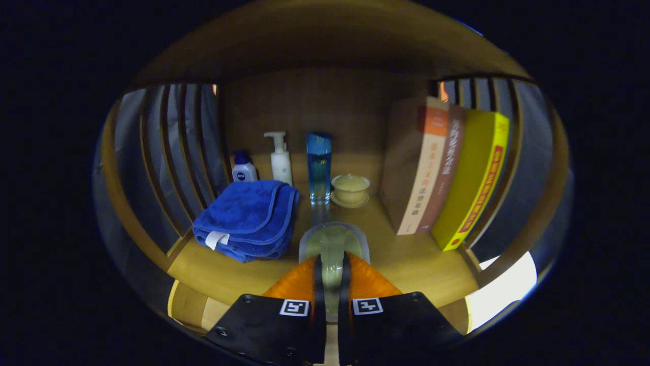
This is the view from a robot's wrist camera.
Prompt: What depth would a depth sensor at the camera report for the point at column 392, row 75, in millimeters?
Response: Roughly 306 millimetres from the viewpoint.

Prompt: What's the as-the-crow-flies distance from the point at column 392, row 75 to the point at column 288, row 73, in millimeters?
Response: roughly 266 millimetres

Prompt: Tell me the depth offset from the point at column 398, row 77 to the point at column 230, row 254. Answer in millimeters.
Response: -70 millimetres, approximately.

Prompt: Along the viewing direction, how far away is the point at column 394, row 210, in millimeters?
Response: Somewhere near 334 millimetres.

